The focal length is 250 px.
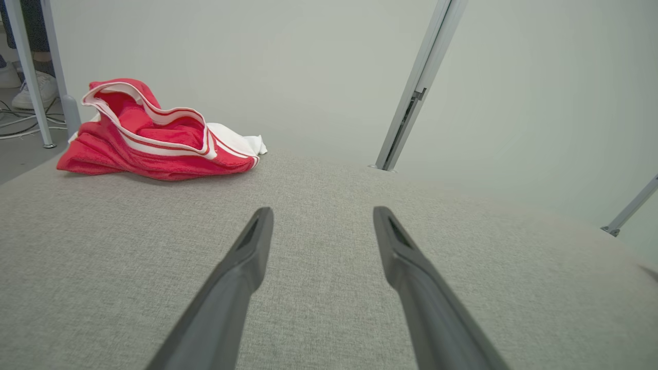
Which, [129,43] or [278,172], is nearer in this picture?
[278,172]

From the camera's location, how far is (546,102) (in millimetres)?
725

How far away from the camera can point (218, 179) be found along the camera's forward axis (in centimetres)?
30.6

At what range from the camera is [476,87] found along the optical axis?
2.317ft

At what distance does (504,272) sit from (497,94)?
643 millimetres

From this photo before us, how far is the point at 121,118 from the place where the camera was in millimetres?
272

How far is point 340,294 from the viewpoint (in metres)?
0.211

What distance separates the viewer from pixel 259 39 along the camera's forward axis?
2.115 ft

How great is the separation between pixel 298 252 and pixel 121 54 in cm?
80.4

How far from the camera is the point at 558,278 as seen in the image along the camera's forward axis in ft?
0.995

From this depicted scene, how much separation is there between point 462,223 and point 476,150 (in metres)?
0.568

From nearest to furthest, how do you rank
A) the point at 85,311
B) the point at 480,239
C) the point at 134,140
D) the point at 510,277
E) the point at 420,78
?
the point at 85,311 < the point at 134,140 < the point at 510,277 < the point at 480,239 < the point at 420,78

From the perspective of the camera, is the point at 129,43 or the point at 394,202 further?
the point at 129,43

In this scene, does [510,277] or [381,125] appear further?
[381,125]

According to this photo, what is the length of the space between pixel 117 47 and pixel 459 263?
924 mm

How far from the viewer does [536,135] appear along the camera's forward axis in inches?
30.70

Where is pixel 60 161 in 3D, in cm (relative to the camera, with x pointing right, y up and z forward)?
(-27.6, 3.7, 25.0)

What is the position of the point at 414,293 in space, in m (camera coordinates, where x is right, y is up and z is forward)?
(0.023, -0.026, 0.069)

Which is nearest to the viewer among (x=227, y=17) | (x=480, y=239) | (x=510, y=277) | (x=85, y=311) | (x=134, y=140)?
(x=85, y=311)

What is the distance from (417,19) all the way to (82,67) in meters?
0.913

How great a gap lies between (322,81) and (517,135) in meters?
0.631

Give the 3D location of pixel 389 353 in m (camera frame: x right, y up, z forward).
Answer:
(0.045, -0.114, 0.182)

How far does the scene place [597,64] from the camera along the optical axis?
66.6 cm
